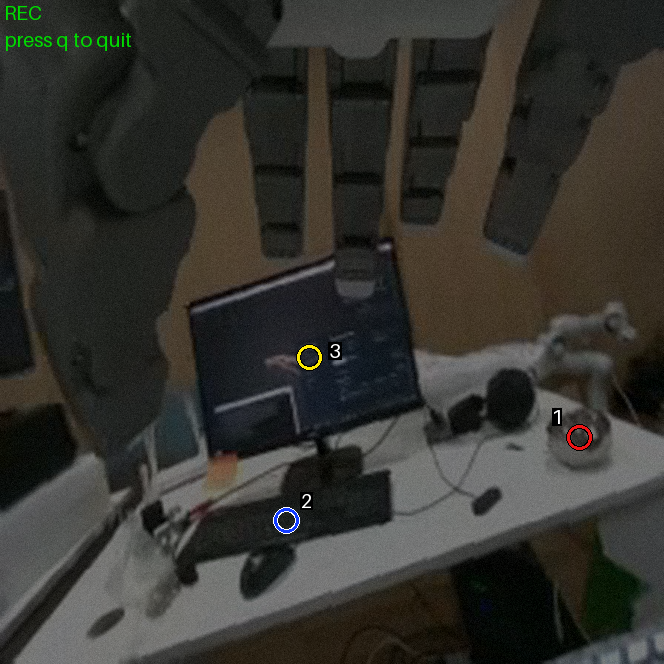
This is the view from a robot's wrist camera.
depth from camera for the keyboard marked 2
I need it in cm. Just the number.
85
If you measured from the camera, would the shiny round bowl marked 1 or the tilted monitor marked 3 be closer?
shiny round bowl
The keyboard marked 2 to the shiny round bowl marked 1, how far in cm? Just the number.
59
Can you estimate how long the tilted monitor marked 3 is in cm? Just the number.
54
